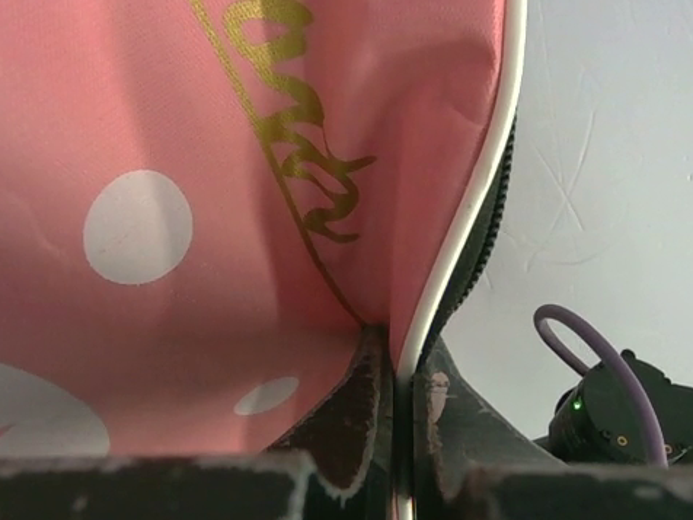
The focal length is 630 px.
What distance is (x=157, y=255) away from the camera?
0.16 m

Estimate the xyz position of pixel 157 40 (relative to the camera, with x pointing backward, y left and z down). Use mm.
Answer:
(-143, 41, -48)

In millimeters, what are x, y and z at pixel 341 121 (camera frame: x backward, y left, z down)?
(-144, 1, -31)

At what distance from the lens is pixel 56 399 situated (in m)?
0.17

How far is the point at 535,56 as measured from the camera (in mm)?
605

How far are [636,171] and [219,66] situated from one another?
588 mm

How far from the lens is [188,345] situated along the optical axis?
0.544 ft

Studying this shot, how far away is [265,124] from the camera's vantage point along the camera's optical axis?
0.500 ft

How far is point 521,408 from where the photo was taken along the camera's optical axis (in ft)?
2.68

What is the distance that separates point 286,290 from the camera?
0.16 metres

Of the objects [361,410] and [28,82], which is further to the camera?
[28,82]

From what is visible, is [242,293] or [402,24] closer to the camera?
[402,24]

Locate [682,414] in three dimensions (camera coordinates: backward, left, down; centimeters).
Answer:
(-28.8, -16.2, 7.5)

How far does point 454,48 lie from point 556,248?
0.62 meters

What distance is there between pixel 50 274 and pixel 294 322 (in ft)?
0.19

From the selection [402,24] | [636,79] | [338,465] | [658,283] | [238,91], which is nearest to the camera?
[338,465]

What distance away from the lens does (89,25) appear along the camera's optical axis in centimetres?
14.0

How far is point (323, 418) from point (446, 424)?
0.057 feet

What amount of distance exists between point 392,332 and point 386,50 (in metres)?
0.06

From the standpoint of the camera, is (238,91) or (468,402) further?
(238,91)

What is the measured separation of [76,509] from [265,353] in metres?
0.13

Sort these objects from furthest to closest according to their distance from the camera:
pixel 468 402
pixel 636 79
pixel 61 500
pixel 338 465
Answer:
1. pixel 636 79
2. pixel 468 402
3. pixel 338 465
4. pixel 61 500

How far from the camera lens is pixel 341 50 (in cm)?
13.6
